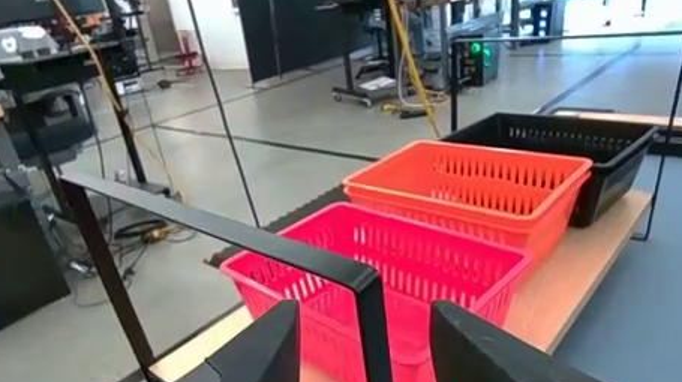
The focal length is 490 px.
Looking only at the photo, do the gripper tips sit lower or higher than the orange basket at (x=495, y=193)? In the photo, the gripper tips appear lower than the orange basket at (x=495, y=193).
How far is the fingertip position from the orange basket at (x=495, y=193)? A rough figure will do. That's about 36 centimetres.
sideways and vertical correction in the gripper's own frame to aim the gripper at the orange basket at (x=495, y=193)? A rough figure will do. It's 14 centimetres to the right and 5 centimetres down in the gripper's frame.
